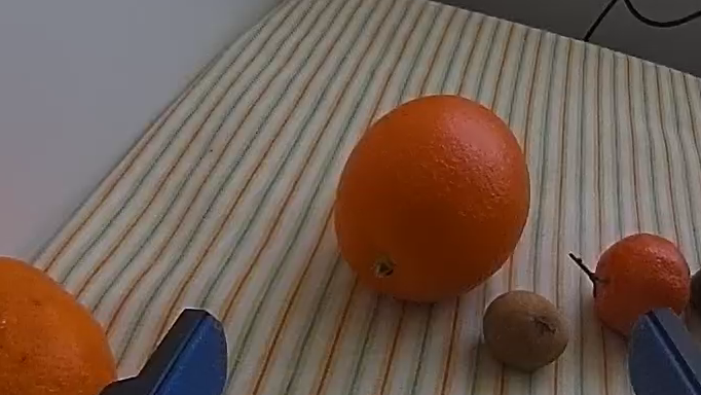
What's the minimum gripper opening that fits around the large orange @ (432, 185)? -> 6 centimetres
